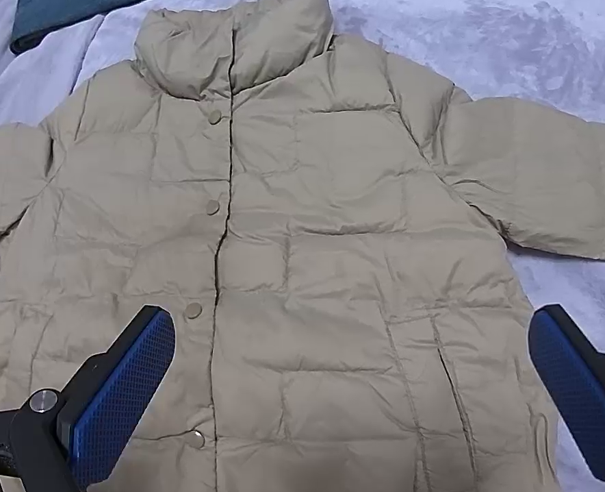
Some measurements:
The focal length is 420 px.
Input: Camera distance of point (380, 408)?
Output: 28.5 cm
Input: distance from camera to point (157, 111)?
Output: 41.8 cm
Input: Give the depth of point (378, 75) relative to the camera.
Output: 38.4 cm
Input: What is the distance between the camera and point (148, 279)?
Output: 34.1 cm
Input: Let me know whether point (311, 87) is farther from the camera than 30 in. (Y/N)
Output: N
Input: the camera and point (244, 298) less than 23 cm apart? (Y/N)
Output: N
